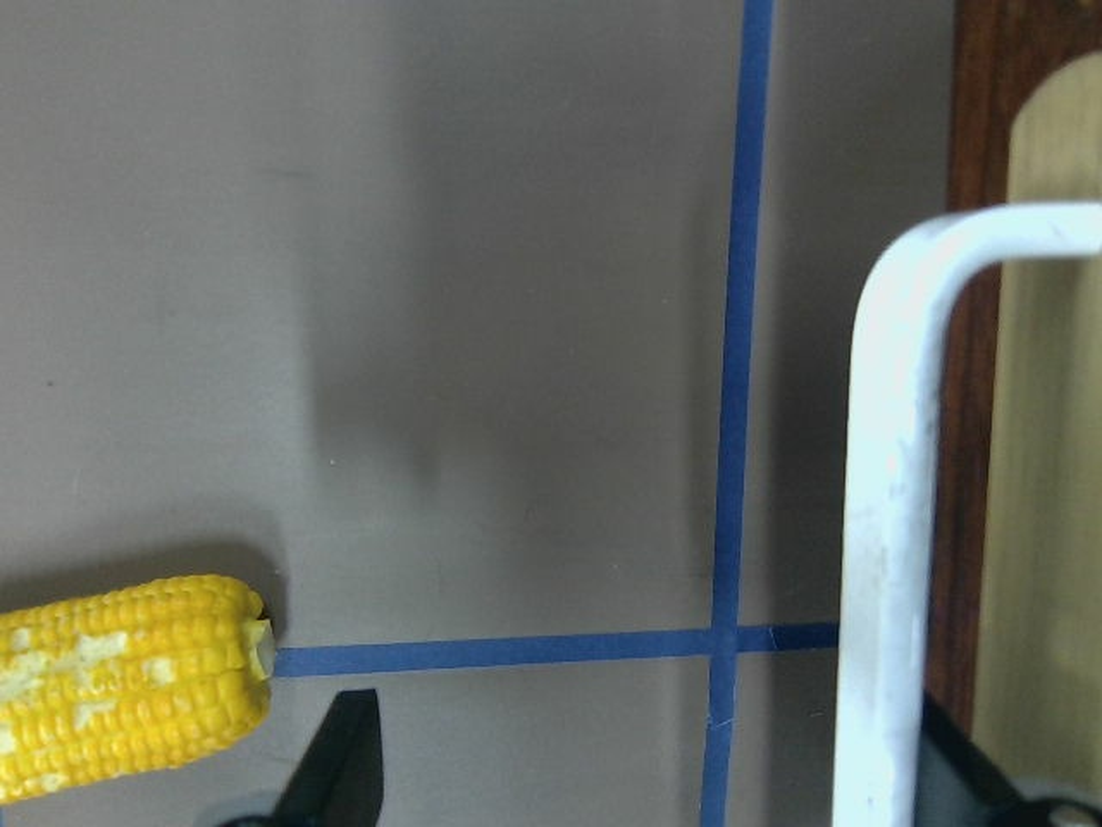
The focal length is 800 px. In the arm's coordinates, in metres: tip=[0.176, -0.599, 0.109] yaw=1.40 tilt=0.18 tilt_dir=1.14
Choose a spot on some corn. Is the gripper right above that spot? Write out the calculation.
Corn: pixel (140, 679)
Spot straight below the gripper: (536, 541)
Offset right in the picture ≈ -0.110 m
Offset up in the picture ≈ -0.014 m
Picture right, in the arm's axes = (cos(yaw), sin(yaw)) = (cos(1.40), sin(1.40)) = (0.170, 0.985)
Picture up, in the arm's axes = (-sin(yaw), cos(yaw)) = (-0.985, 0.170)
Move = offset right * picture right + offset up * picture up = -0.110 * (0.170, 0.985) + (-0.014) * (-0.985, 0.170) = (-0.005, -0.111) m
Goal = tip + move = (0.176, -0.599) + (-0.005, -0.111) = (0.171, -0.710) m
Length of the move = sqrt((-0.005)^2 + (-0.111)^2) = 0.111 m
Lined up (within 0.02 m)? 0.111 >= 0.02, so no
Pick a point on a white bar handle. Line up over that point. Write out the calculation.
White bar handle: pixel (916, 279)
Spot straight below the gripper: (536, 541)
Offset right in the picture ≈ 0.050 m
Offset up in the picture ≈ 0.084 m
Picture right, in the arm's axes = (cos(yaw), sin(yaw)) = (cos(1.40), sin(1.40)) = (0.170, 0.985)
Picture up, in the arm's axes = (-sin(yaw), cos(yaw)) = (-0.985, 0.170)
Move = offset right * picture right + offset up * picture up = 0.050 * (0.170, 0.985) + 0.084 * (-0.985, 0.170) = (-0.074, 0.064) m
Goal = tip + move = (0.176, -0.599) + (-0.074, 0.064) = (0.102, -0.535) m
Length of the move = sqrt((-0.074)^2 + 0.064^2) = 0.098 m
Lined up before moving (within 0.02 m)? 0.098 >= 0.02, so no
